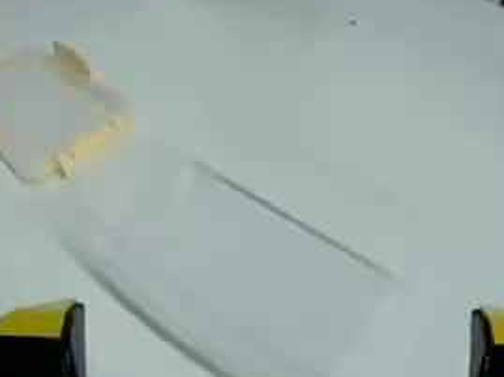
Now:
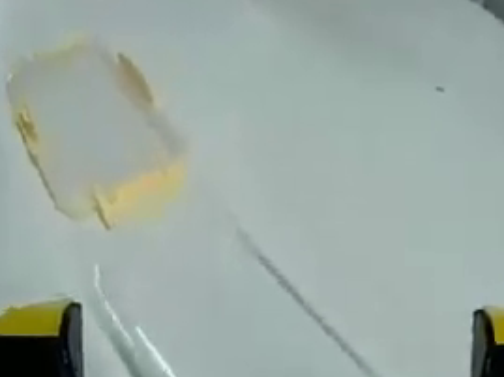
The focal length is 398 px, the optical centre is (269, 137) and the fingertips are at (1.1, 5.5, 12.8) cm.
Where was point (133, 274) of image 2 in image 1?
[99, 213]
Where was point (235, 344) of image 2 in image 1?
[213, 253]
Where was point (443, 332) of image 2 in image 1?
[413, 212]
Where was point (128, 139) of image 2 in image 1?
[75, 111]
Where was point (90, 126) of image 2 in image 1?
[38, 108]
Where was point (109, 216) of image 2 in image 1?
[69, 172]
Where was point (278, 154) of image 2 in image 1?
[214, 95]
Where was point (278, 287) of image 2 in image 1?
[242, 199]
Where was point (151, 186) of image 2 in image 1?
[103, 140]
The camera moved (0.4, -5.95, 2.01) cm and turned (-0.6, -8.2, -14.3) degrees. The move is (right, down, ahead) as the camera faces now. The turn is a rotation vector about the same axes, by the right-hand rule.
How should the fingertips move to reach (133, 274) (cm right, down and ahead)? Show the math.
Match in image 1: (99, 213)
Lens distortion: too large to triangulate
Estimated depth ≈ 22.0 cm
Right of the camera ≈ -8.2 cm
Down from the camera ≈ 8.3 cm
Offset = (right, down, depth) - fingertips = (-8.2, 8.3, 22.0) - (1.1, 5.5, 12.8) = (-9.3, 2.8, 9.2) cm
Would closing now pinch that exact spot? no
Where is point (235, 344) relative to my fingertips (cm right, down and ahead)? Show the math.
Match in image 1: (213, 253)
Lens distortion: too large to triangulate
Estimated depth ≈ 20.6 cm
Right of the camera ≈ -2.0 cm
Down from the camera ≈ 11.9 cm
Offset = (right, down, depth) - fingertips = (-2.0, 11.9, 20.6) - (1.1, 5.5, 12.8) = (-3.1, 6.4, 7.8) cm
Would closing now pinch that exact spot? no
